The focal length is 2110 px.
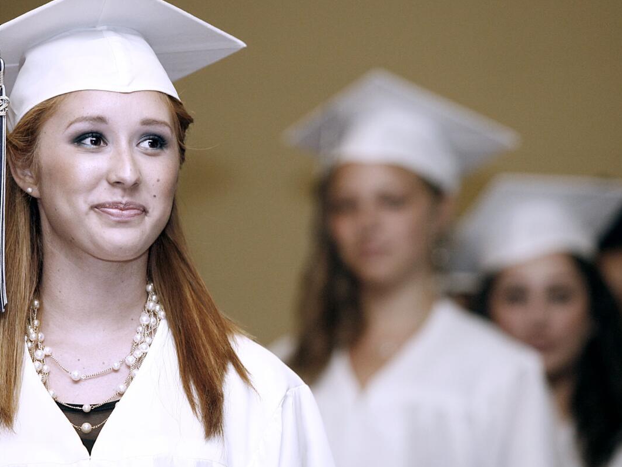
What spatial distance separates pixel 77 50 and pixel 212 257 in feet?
17.6

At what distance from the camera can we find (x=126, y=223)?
358 centimetres

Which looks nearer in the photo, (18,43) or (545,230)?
(18,43)

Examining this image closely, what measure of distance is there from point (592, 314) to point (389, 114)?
135 cm

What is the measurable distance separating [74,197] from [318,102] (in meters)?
5.75

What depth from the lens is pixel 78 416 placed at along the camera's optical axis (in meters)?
3.64

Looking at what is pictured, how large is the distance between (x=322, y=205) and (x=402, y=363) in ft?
2.56

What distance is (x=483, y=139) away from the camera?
8.79m

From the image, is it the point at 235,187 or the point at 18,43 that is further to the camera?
the point at 235,187

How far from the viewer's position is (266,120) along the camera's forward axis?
30.2 feet

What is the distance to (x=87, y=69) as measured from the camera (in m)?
3.63

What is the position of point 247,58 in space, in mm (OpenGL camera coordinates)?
(-275, 758, -9138)

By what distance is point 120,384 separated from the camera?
12.2 ft

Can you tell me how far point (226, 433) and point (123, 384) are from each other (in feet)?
0.66

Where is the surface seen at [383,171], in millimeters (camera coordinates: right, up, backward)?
(299, 256, -8717)

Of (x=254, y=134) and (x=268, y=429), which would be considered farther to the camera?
(x=254, y=134)

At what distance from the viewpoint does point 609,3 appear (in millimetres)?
9639

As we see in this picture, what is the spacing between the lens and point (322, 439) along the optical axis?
3.93 metres

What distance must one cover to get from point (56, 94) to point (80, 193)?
18 centimetres

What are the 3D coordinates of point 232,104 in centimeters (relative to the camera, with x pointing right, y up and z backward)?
(-34, 56, -911)

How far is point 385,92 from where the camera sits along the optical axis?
345 inches
